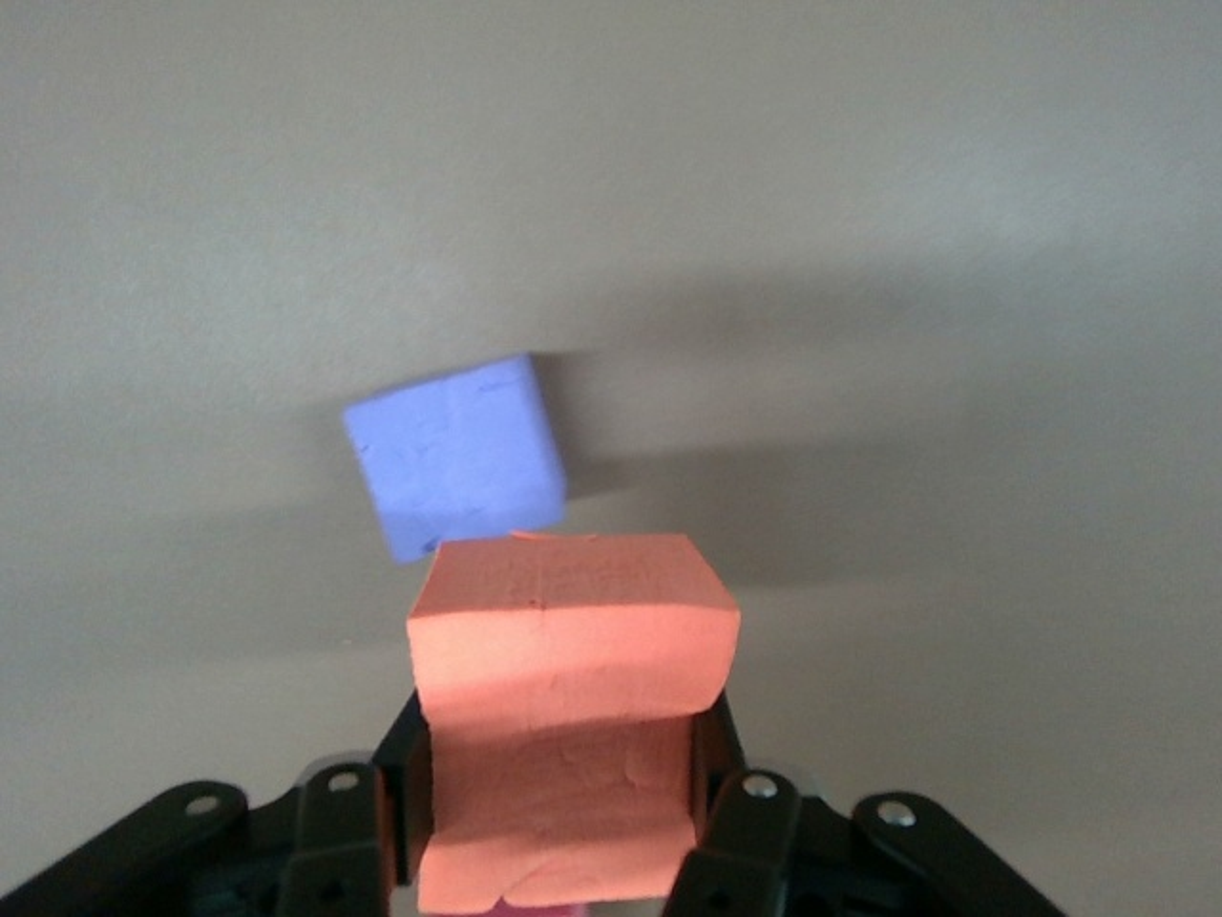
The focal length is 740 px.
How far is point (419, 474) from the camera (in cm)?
25.5
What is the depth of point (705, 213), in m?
0.30
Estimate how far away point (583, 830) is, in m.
0.14
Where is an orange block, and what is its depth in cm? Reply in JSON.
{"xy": [569, 719], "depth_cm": 14.0}
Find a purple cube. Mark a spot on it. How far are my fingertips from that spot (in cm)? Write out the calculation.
Where the fingertips would meet: pixel (570, 746), depth: about 16.4 cm
Purple cube: pixel (455, 455), depth: about 25.5 cm
Ahead = object depth - fingertip depth = 25.5 - 16.4 = 9.1 cm
Right of the fingertips: about -4.5 cm
Down from the fingertips: about -6.6 cm
Straight-line distance = sqrt(ahead^2 + right^2 + down^2) = sqrt(9.1^2 + (-4.5)^2 + (-6.6)^2) = 12.1 cm
